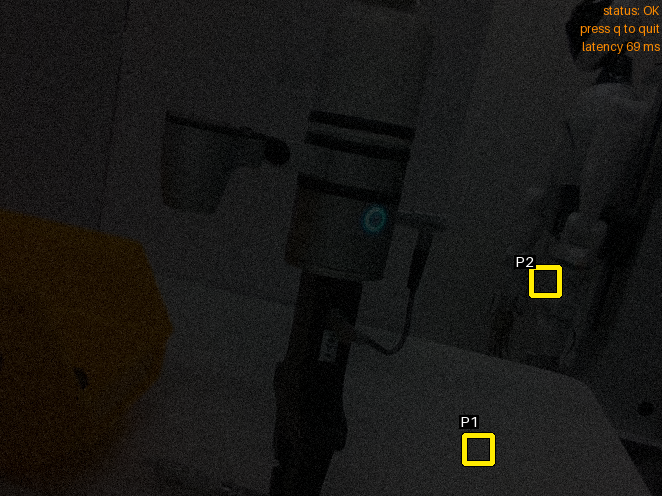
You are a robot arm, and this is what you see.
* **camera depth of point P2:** 218.6 cm
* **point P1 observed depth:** 56.7 cm
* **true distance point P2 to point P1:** 170.8 cm
